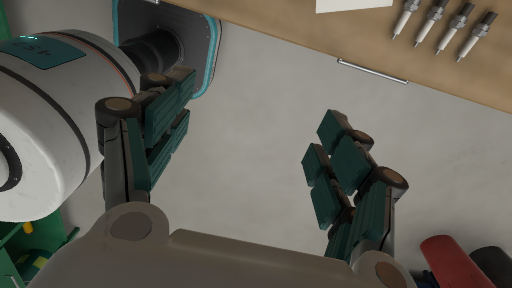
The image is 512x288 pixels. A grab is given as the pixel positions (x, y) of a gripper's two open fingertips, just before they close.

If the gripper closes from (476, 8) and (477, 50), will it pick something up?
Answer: Yes

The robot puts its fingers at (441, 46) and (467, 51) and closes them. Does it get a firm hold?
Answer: No

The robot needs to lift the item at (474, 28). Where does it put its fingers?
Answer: [[461, 32], [480, 40]]

